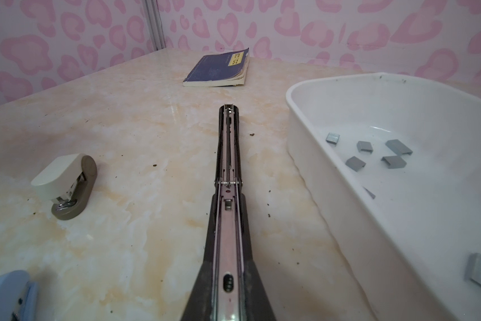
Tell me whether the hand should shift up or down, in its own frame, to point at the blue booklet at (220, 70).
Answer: It's up in the gripper's frame.
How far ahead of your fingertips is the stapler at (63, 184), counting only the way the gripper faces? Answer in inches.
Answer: The stapler at (63, 184): 3.2 inches.
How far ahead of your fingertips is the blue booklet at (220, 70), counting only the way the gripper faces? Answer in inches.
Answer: The blue booklet at (220, 70): 16.0 inches.
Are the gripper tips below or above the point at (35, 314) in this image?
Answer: In the image, the gripper tips are above the point at (35, 314).
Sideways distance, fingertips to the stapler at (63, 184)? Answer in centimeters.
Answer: Around 14.2 centimeters to the left.
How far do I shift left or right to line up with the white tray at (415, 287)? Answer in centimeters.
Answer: Estimate: 8.0 centimeters to the right.
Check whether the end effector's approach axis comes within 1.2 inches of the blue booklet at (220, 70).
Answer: no
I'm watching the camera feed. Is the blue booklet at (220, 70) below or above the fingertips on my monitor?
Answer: The blue booklet at (220, 70) appears above the fingertips in the picture.
